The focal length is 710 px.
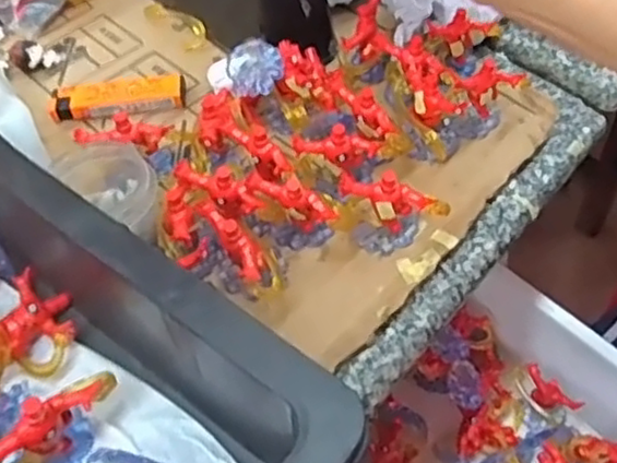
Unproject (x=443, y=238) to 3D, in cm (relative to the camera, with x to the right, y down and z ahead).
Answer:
(7.6, 0.3, 39.1)

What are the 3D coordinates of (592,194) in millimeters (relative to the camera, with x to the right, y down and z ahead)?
(499, -63, 1200)

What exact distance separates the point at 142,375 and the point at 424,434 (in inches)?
11.66

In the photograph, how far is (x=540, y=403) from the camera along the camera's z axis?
574mm

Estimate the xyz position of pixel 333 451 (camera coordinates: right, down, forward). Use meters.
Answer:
(0.010, 0.069, 0.244)

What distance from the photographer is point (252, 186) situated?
37.1cm

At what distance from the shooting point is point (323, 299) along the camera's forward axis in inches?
14.93

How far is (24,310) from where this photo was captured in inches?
14.50

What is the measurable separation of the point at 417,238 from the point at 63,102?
0.239 m

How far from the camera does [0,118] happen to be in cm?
38.4

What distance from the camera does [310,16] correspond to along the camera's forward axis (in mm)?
445

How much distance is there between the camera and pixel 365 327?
14.53 inches

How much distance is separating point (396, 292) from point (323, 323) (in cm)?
4.1

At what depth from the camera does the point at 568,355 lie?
1.794ft

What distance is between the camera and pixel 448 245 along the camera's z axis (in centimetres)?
39.1
